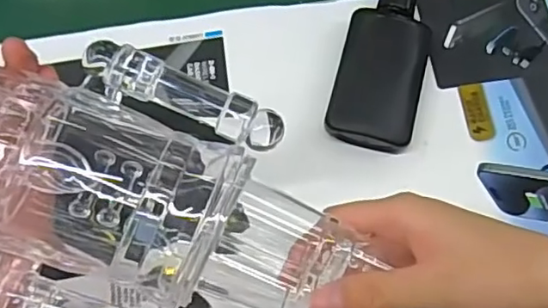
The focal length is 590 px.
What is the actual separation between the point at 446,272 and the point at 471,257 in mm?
13

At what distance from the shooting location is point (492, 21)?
397 mm

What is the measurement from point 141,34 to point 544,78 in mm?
277

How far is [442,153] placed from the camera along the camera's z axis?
0.371 m

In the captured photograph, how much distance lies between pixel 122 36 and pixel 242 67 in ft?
0.269

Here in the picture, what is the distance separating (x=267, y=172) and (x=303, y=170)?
0.072 feet

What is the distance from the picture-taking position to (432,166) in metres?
0.370

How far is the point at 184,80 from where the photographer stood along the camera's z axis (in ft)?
0.983

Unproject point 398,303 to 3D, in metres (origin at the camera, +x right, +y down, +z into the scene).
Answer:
(0.056, 0.065, 0.261)

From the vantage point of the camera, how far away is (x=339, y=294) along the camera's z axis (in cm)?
26.7

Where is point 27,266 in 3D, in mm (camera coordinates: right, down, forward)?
(-103, 47, 277)

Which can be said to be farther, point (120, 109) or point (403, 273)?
point (120, 109)

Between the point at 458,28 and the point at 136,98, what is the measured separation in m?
0.229

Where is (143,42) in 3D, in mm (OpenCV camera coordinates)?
(-87, -77, 414)

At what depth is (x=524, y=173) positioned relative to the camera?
1.193 feet

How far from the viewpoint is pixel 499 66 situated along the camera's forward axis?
38.8cm

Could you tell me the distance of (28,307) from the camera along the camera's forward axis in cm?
27.7

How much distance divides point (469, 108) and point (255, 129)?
0.167 meters

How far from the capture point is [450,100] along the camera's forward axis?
15.08 inches
